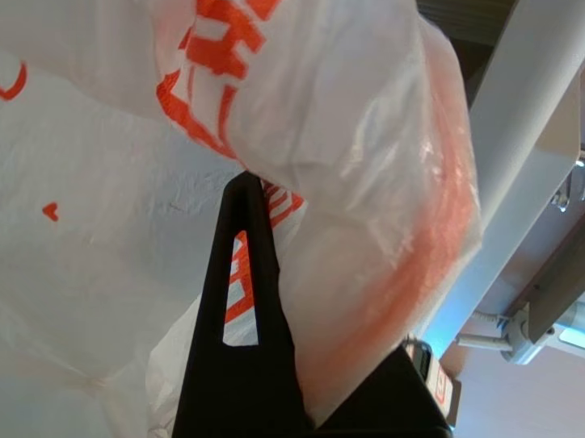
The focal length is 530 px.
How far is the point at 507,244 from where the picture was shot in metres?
0.670

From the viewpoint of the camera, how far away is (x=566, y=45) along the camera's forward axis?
467mm

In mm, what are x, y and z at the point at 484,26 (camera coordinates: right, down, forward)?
(200, -205, 583)

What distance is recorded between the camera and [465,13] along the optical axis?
58.6cm

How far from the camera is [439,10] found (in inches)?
23.01

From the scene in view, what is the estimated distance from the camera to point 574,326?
1.183 meters

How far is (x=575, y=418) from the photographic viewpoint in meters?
1.498

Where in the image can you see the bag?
(29, 153)

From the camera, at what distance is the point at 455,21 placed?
0.591m

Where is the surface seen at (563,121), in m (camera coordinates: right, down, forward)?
(0.273, -0.100, 0.573)

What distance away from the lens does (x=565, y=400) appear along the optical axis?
145.5 centimetres
